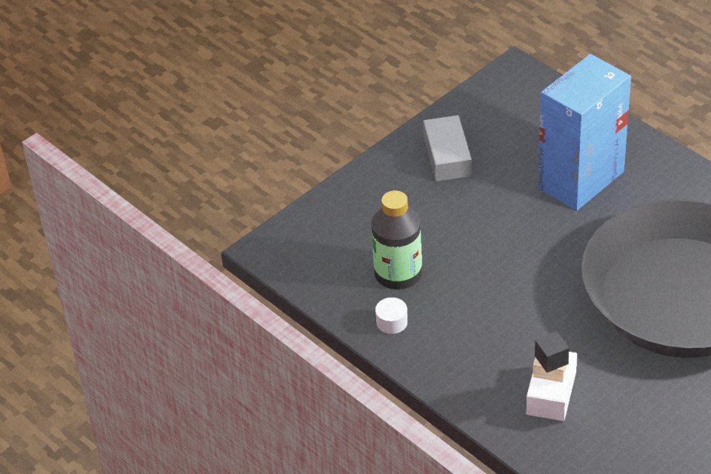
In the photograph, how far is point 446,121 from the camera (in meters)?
2.401

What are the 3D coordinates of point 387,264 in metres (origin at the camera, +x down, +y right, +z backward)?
(0.033, 0.038, -2.213)

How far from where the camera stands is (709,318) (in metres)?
2.178

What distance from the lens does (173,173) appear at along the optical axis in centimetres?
376.6

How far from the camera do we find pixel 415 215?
2195mm

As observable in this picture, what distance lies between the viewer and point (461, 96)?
2.480 metres

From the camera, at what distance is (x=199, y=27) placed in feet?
13.415

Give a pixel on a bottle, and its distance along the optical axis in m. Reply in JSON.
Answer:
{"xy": [396, 243], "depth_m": 2.184}

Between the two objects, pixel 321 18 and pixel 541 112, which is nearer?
pixel 541 112

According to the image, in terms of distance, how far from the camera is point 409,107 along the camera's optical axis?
3870 mm

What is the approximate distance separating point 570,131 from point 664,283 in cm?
21.4

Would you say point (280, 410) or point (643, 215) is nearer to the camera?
point (280, 410)

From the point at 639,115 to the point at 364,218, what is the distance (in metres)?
1.613

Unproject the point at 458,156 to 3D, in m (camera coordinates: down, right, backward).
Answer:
(-0.102, 0.131, -2.353)

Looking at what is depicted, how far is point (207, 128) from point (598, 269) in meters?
1.762

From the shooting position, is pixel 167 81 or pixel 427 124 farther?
pixel 167 81

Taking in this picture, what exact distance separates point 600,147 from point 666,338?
265 mm

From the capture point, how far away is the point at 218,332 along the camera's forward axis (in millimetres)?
1851
